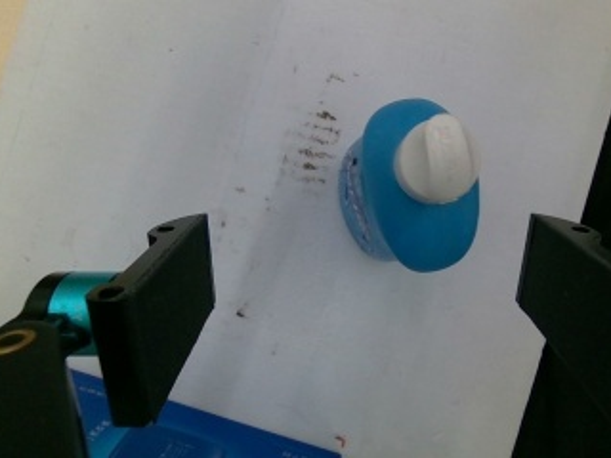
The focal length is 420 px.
Query: If I drew a straight line from the blue bottle at 422,197 to the point at 228,208, how long would it be? Use a full sentence.
Result: From the blue bottle at 422,197 to the point at 228,208 it is 21.9 centimeters.
Query: What's the length of the vector from the point at 608,29 to the point at 485,199? Use a full sentence.
Result: In the real scene, the point at 608,29 and the point at 485,199 are separated by 18.9 centimeters, point to point.
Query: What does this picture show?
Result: A blue bottle with a white cap stands on a marked white surface between the black jaws of a gripper, with part of a flat blue item at the bottom edge.
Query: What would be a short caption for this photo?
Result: Blue bottle between gripper jaws
